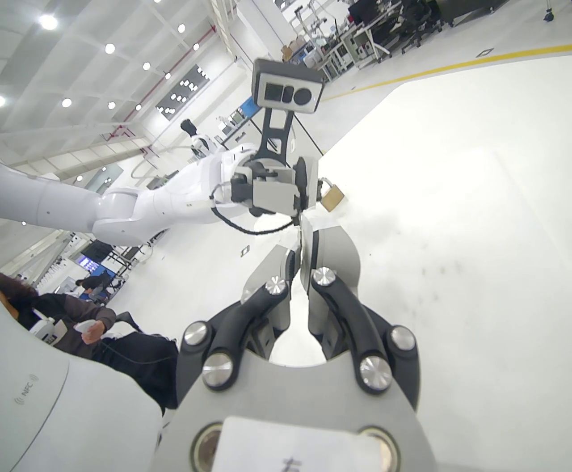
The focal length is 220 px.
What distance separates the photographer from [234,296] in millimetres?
2102

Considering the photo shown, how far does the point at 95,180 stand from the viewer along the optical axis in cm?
556.1

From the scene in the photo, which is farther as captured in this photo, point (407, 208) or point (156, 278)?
point (156, 278)

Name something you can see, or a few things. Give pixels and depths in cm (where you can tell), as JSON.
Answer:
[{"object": "thin metal key", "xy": [301, 222]}, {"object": "small brass padlock", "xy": [332, 196], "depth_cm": 40.9}]

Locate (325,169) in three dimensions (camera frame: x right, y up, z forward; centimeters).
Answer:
(10.0, 14.8, 56.3)

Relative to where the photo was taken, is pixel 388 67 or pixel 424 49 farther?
pixel 388 67

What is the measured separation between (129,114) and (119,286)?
476.8 centimetres

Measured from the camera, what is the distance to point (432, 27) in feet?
11.40

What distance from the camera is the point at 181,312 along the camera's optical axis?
2.54m

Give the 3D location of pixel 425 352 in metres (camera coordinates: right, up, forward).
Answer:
(0.117, -0.110, 0.174)

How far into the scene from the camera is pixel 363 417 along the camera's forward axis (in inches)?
1.88

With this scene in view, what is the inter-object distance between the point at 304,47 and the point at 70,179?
676.5cm

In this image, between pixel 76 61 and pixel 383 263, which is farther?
pixel 76 61

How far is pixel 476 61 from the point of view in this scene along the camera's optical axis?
1853mm

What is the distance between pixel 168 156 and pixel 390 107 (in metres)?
6.92

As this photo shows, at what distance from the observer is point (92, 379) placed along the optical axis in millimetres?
305

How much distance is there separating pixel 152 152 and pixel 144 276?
3660mm

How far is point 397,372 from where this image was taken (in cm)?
6.0
